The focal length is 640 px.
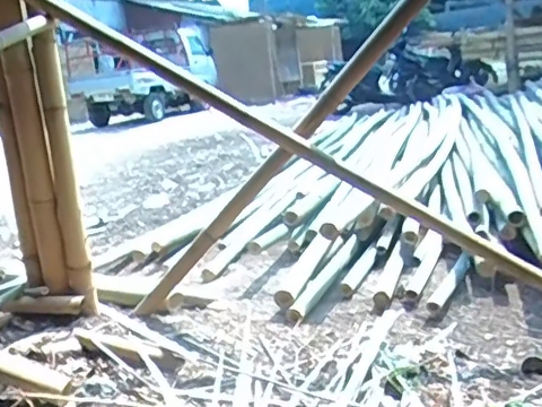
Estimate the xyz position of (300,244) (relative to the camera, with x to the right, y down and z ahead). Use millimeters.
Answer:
(124, 174, 2736)

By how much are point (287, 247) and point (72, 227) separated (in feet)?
3.308

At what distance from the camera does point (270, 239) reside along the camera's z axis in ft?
9.090

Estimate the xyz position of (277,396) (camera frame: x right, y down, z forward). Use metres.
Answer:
(0.014, 0.464, 1.556)

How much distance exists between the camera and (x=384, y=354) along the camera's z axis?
67.10 inches

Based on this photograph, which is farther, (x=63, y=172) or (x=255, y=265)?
(x=255, y=265)

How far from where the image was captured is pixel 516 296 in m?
2.079

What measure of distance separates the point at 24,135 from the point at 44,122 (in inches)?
3.04

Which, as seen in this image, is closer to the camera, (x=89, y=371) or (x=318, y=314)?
(x=89, y=371)

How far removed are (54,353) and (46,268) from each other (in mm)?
365

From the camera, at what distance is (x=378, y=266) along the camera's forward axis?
2.460m

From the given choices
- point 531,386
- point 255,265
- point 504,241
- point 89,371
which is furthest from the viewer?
point 255,265

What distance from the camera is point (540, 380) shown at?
1614 mm

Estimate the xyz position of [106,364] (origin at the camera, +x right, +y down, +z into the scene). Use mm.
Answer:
(-458, 449, 1766)

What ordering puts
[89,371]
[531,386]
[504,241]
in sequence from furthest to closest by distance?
[504,241], [89,371], [531,386]

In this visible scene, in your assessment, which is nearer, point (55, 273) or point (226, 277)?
point (55, 273)

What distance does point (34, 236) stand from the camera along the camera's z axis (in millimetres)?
2065

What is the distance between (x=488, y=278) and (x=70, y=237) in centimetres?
140.9

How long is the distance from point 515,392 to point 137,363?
95.6 cm

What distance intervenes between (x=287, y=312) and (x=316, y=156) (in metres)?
0.641

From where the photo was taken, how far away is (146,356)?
175.1cm

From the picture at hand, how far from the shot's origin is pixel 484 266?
87.81 inches

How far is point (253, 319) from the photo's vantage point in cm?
211.5
